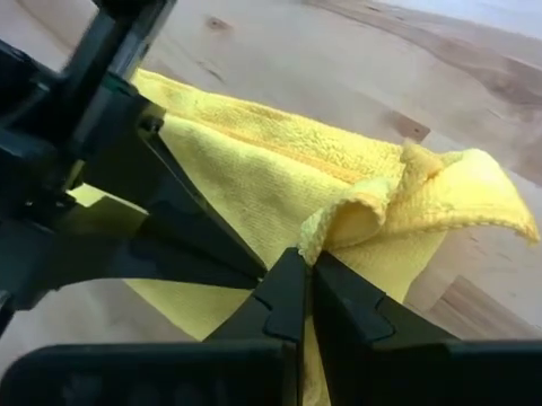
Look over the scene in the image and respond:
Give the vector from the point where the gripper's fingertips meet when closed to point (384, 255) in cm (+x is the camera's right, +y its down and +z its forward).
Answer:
(2.3, -0.2, 0.6)

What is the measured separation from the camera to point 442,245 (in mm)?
138

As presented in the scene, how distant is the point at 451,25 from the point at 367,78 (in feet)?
0.146

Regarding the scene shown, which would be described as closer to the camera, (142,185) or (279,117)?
(142,185)

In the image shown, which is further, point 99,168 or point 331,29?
point 331,29

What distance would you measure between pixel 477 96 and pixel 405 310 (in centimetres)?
12.2

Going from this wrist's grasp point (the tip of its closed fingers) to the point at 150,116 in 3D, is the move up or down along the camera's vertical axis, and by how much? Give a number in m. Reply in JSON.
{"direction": "up", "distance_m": 0.047}

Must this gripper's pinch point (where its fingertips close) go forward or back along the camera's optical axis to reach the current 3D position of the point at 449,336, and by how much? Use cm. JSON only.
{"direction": "back", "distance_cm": 4.8}

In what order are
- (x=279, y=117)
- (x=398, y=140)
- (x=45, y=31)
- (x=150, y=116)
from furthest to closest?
1. (x=45, y=31)
2. (x=279, y=117)
3. (x=398, y=140)
4. (x=150, y=116)

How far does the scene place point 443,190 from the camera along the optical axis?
0.108 m

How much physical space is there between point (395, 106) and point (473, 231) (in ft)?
0.214

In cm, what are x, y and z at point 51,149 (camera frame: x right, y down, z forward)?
(-6.4, -1.6, 10.7)

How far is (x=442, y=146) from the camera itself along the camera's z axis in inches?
5.93

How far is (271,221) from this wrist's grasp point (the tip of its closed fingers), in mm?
55

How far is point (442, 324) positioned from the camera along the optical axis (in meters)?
0.129

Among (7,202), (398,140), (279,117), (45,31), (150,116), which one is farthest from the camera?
(45,31)

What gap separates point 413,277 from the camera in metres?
0.131

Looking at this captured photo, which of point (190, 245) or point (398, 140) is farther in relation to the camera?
point (398, 140)

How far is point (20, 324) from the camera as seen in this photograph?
0.215m

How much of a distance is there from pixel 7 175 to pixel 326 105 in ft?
0.439

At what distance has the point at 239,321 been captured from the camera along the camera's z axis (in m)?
0.063

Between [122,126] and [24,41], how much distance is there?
0.325 meters

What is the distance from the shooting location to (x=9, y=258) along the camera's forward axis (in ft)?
0.345

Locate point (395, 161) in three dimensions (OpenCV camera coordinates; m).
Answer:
(0.053, -0.017, 0.153)

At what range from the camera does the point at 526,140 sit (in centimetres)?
13.8

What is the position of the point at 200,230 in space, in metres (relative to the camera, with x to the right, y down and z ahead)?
(-0.024, 0.010, 0.128)

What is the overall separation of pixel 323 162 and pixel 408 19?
0.285ft
